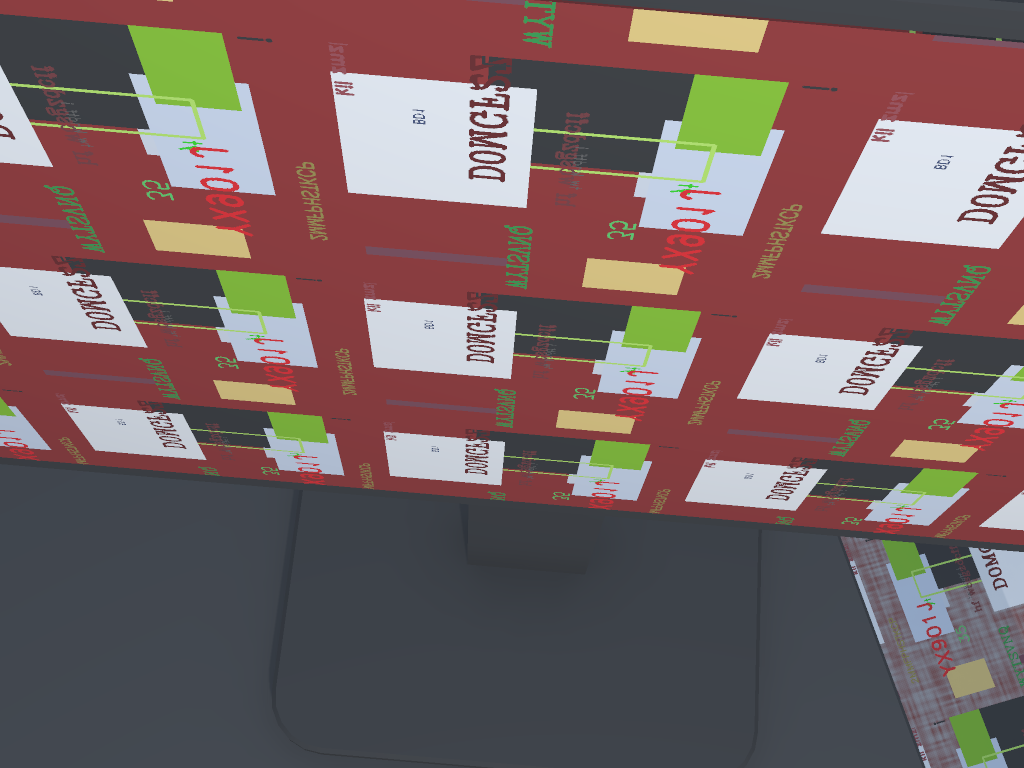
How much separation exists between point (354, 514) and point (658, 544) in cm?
14.4

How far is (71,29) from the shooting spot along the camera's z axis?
276mm

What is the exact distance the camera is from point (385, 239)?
34.8 cm

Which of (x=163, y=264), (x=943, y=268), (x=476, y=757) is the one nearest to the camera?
(x=943, y=268)

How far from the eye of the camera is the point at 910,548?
5.206ft

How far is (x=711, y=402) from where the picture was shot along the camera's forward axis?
0.432 meters

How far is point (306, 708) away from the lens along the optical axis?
655mm

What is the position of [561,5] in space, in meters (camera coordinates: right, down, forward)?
(0.009, -0.066, 0.257)

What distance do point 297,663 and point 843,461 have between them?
29.7 cm

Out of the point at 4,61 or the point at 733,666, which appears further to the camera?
the point at 733,666

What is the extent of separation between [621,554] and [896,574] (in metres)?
0.970

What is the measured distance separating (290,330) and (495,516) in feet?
0.704

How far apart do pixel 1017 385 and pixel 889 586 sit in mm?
1219

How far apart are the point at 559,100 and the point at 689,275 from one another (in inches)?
3.20

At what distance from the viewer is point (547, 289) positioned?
0.367 metres

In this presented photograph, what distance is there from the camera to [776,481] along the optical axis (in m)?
0.497

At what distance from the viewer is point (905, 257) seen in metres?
0.336

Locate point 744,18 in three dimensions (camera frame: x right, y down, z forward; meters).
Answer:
(0.041, -0.064, 0.256)

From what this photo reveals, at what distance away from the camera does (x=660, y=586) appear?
681 millimetres

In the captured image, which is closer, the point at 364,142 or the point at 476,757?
the point at 364,142

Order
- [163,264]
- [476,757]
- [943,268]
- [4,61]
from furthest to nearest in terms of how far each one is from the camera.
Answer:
1. [476,757]
2. [163,264]
3. [943,268]
4. [4,61]

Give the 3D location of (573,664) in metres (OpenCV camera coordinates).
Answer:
(0.028, 0.128, 0.666)
